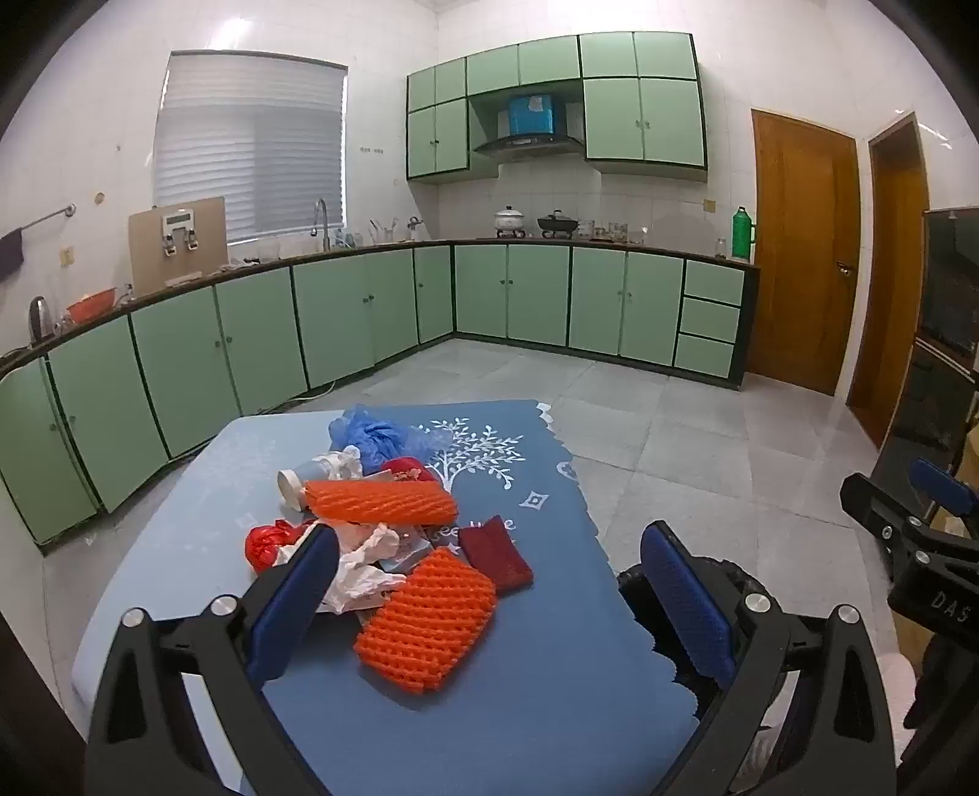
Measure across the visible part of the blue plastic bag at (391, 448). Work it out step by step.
True size ≈ 13.0 cm
Opposite edges: (329, 429), (428, 460)
Apparent size = √((428 - 329)² + (460 - 429)²) = 104 px
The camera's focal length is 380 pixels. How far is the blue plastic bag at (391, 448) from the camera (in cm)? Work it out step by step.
Distance from the camera = focal length × true size / apparent size = 380 × 13.0 / 104 = 47.5 cm
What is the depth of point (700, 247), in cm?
212.8
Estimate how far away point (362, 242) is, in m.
2.439
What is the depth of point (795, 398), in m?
1.843
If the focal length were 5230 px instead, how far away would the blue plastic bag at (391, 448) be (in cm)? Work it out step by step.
Distance from the camera = focal length × true size / apparent size = 5230 × 13.0 / 104 = 653.8 cm
